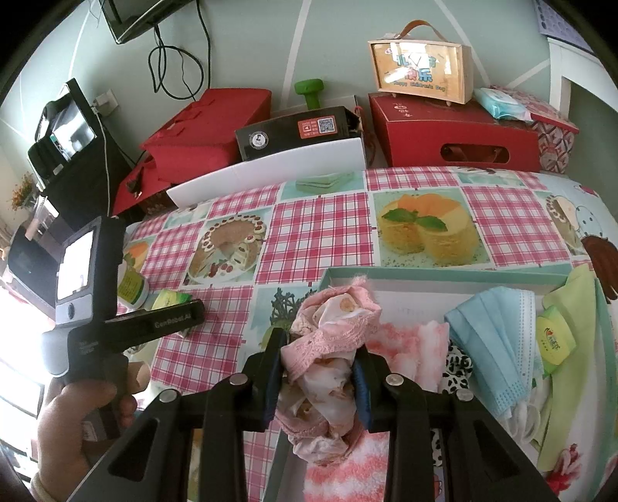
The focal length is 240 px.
Operator: How far from the camera would you say the box at [443, 272] is, in metres? A rough figure will do.
Robot: 0.17 m
Operator: Depth order question: does the surface at [324, 184] come after the surface at [349, 278] going away from the camera?
Robot: yes
Operator: distance from camera to the surface at [485, 431], in metres? A rough figure will do.
Robot: 0.05 m
Operator: How much more distant than the surface at [308, 327] is the surface at [373, 255], in metres? A rough figure will do.
Robot: 0.12 m
Operator: Estimate the distance between the camera and the surface at [445, 245]. Give it in metres. A rough figure will do.
Robot: 0.21 m
Operator: What's the camera's distance to the surface at [314, 356], in metres? A rough figure will do.
Robot: 0.09 m
